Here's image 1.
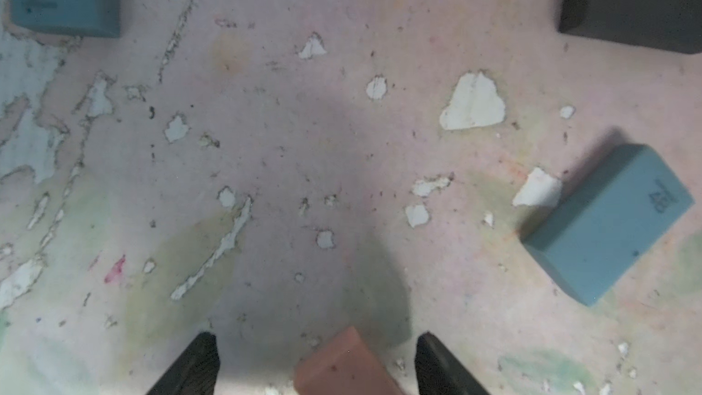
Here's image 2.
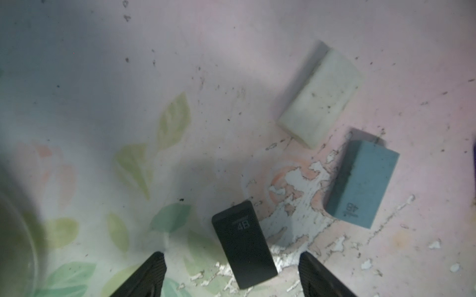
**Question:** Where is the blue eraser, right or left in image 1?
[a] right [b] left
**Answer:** a

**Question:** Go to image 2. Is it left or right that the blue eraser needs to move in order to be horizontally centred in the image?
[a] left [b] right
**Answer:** a

